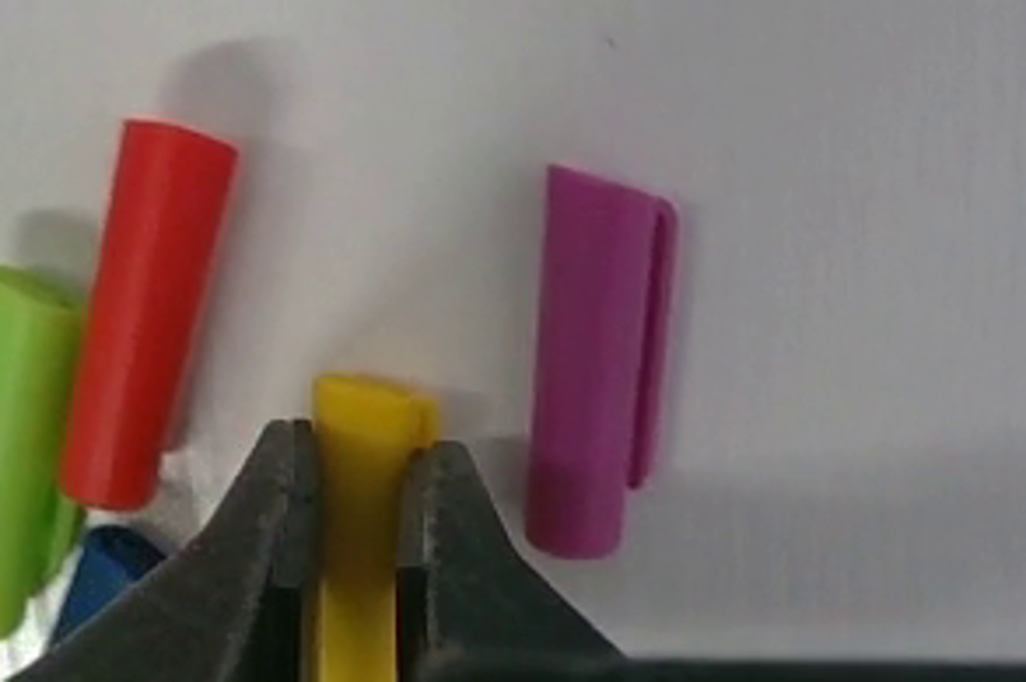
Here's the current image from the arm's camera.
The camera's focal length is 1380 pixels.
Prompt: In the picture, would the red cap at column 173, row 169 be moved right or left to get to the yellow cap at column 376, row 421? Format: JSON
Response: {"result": "right"}

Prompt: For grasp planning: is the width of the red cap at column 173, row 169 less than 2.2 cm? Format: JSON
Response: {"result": true}

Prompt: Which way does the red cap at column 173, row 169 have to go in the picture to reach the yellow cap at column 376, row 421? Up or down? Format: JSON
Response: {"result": "down"}

